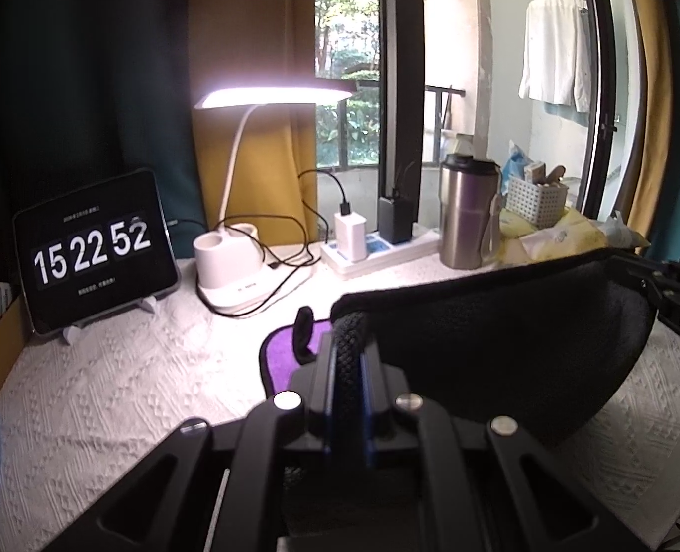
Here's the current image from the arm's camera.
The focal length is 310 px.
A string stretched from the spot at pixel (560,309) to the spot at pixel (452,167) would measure 27.8 cm.
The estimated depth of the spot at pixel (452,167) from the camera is 37.3 cm.
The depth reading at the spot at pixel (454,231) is 41.4 cm.
